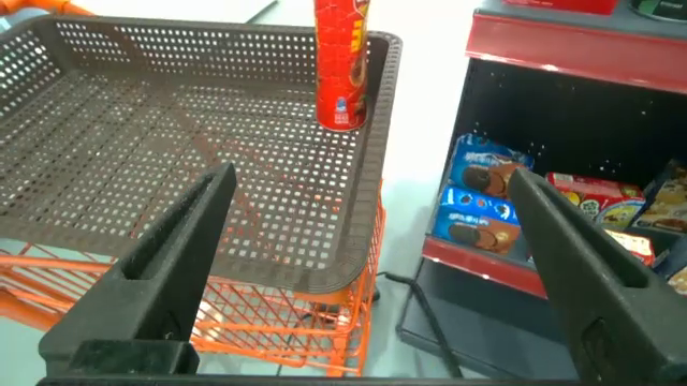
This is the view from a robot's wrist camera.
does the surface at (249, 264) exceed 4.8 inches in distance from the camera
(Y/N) Y.
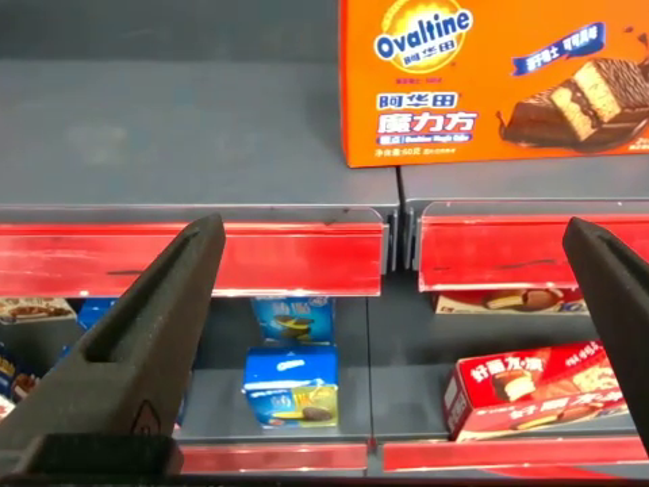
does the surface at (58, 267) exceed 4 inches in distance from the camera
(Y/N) Y.
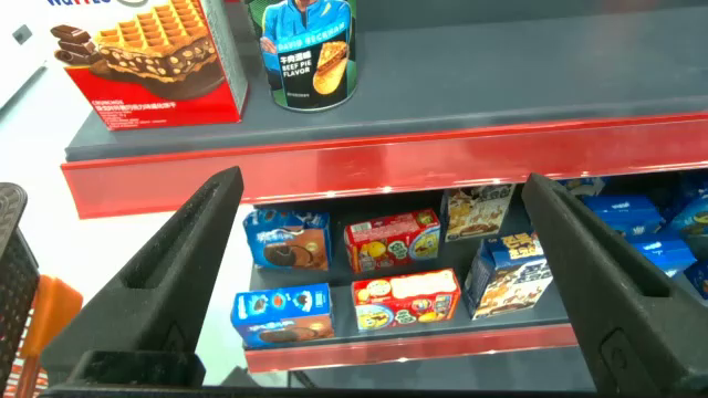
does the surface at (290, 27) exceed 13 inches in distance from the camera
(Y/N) N.
